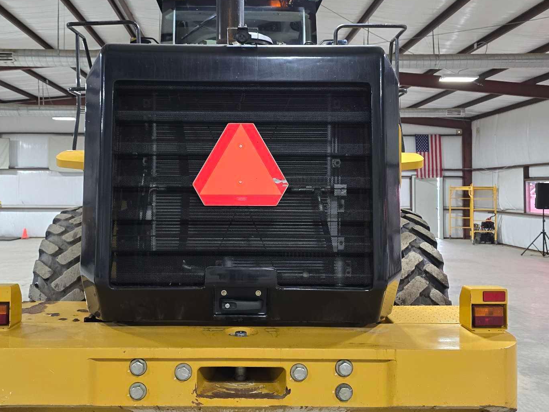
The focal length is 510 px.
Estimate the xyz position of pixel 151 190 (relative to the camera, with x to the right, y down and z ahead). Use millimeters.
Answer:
(-614, -78, 2492)

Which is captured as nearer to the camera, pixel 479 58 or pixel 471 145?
pixel 479 58

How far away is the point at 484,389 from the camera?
2371 millimetres

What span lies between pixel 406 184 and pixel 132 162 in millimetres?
20752

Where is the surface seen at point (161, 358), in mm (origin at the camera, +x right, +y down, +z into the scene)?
(-514, 686, 2290)

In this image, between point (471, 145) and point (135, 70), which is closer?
point (135, 70)

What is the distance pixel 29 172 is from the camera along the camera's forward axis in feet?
68.4

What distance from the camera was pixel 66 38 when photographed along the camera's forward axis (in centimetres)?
1248

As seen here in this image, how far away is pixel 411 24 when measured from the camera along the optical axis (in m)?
11.0

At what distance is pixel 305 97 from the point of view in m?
2.52

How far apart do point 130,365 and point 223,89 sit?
1.37 metres

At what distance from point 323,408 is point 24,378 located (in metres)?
1.35

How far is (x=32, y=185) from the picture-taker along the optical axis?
68.4 ft

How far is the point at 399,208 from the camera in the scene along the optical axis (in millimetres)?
2580

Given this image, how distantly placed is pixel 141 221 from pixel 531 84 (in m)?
15.6

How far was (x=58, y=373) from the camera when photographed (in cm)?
225

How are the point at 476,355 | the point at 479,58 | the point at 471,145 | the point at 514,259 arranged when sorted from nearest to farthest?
the point at 476,355 → the point at 479,58 → the point at 514,259 → the point at 471,145

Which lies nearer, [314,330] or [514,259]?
[314,330]

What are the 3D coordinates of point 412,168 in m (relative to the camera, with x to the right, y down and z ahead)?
(0.97, -0.27, 3.63)

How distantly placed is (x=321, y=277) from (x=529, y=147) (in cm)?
1748

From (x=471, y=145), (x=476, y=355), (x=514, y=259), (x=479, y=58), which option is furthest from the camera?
(x=471, y=145)

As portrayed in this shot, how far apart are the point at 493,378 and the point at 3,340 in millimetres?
2246

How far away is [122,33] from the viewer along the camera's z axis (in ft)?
39.5
